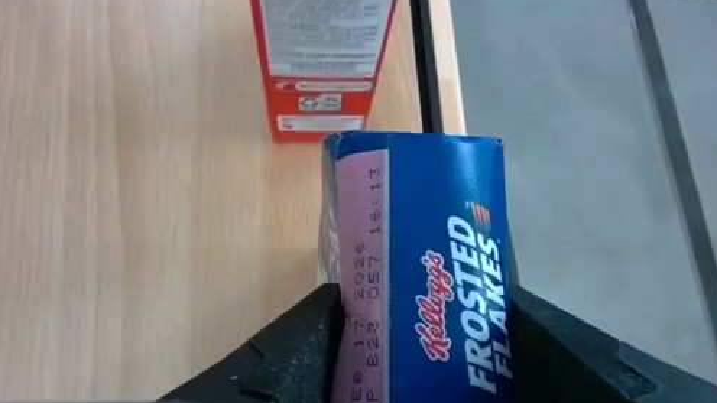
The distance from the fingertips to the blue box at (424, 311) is 26 mm.
